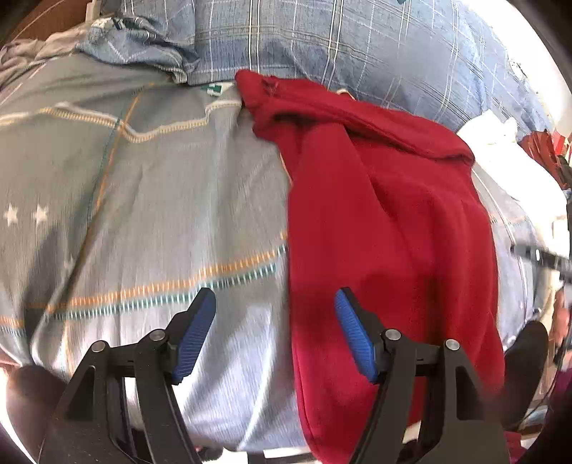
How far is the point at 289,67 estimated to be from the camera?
32.0cm

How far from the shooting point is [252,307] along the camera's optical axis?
132 mm

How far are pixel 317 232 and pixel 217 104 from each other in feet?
0.625

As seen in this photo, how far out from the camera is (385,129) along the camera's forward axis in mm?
229

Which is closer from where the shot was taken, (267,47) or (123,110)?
(123,110)

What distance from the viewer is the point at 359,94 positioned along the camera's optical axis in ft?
1.187

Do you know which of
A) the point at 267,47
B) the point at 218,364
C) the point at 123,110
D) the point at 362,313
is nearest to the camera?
the point at 362,313

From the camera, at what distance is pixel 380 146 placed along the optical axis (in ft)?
0.747

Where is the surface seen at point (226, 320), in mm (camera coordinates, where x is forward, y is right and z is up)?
(124, -30, -52)

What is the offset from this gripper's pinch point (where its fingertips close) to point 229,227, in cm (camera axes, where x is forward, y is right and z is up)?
(2.4, -3.3, 3.9)

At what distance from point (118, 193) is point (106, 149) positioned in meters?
0.061

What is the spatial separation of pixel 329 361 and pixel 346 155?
160 mm

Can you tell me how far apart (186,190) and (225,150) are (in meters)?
0.050

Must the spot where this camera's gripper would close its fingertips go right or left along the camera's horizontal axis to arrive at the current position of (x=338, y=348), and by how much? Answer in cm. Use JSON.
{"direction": "right", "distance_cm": 3.7}

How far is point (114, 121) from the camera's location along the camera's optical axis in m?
0.175

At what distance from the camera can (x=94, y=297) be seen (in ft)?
0.376

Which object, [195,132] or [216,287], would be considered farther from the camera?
[195,132]

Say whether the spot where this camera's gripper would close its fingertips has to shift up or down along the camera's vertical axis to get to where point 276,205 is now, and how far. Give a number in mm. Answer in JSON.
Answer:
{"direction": "up", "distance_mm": 57}

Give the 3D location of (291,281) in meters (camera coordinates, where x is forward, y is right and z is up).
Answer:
(0.136, 0.010, -0.030)

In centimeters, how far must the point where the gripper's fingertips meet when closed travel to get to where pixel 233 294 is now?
2.6

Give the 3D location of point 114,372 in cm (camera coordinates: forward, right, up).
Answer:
(5.4, -6.1, -5.2)

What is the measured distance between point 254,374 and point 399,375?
0.090 meters

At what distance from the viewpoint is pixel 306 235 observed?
148 mm

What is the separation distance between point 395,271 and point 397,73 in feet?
1.423

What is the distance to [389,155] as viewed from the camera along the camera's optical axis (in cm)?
21.9

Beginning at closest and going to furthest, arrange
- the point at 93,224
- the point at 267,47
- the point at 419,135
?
the point at 93,224 → the point at 419,135 → the point at 267,47

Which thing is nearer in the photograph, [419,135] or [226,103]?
[226,103]
